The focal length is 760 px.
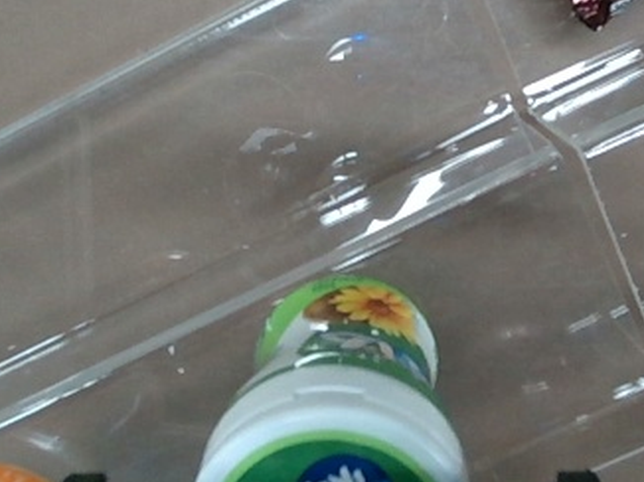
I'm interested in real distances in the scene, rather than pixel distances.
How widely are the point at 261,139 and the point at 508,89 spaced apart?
3.82 inches

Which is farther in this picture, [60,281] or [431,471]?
[60,281]

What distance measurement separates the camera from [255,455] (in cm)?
14.4

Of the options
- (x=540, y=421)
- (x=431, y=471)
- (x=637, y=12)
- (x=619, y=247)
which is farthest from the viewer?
(x=540, y=421)

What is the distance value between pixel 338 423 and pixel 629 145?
197mm

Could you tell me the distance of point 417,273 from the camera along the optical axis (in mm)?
305

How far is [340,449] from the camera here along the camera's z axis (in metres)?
0.141

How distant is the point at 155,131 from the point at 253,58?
1.91 inches

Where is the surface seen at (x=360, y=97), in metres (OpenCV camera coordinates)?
(0.015, -0.055, 0.291)

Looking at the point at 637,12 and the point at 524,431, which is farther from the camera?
the point at 524,431

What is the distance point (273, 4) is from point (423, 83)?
0.209 feet

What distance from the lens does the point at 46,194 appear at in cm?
31.2

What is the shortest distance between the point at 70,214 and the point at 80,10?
0.261ft

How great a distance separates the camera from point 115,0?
29.2 centimetres

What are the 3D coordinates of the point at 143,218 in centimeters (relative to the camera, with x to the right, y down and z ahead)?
(-7.1, -0.9, 31.1)

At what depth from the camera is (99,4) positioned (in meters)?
0.293

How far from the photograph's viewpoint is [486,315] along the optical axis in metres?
0.306

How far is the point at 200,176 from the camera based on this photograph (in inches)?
11.98

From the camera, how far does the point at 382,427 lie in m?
0.141

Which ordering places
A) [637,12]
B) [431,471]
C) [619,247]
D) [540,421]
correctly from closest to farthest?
1. [431,471]
2. [637,12]
3. [619,247]
4. [540,421]

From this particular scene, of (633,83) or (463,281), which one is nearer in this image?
(633,83)

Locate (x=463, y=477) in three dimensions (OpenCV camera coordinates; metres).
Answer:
(0.027, 0.045, 0.146)

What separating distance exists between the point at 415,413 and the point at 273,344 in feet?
0.202
